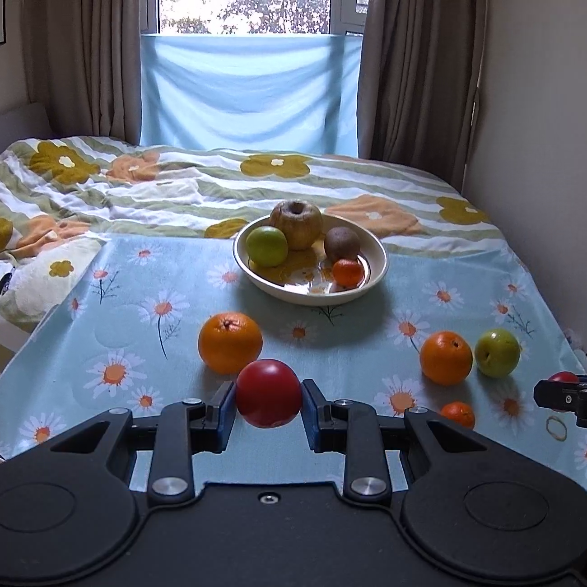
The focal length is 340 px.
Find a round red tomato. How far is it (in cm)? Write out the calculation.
Location: (268, 396)
Endpoints: (268, 359), (268, 427)
Apparent size = 427 − 359 = 68 px
Actual size ≈ 2.9 cm
Distance = focal length × actual size ÷ apparent size = 340 × 2.9 ÷ 68 = 14.5 cm
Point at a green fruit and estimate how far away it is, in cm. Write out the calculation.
Location: (265, 245)
Endpoints: (245, 246), (287, 246)
Apparent size = 287 − 245 = 42 px
Actual size ≈ 5.2 cm
Distance = focal length × actual size ÷ apparent size = 340 × 5.2 ÷ 42 = 42.1 cm
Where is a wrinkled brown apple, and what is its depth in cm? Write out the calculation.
Location: (298, 219)
Endpoints: (283, 201), (314, 242)
Apparent size = √((314 − 283)² + (242 − 201)²) = 51 px
Actual size ≈ 6.9 cm
Distance = focal length × actual size ÷ apparent size = 340 × 6.9 ÷ 51 = 46.0 cm
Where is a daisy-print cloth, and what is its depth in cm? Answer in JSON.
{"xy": [117, 343], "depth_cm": 34.4}
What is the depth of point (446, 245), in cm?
82.4
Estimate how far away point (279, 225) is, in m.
0.429
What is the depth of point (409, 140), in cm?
135.7
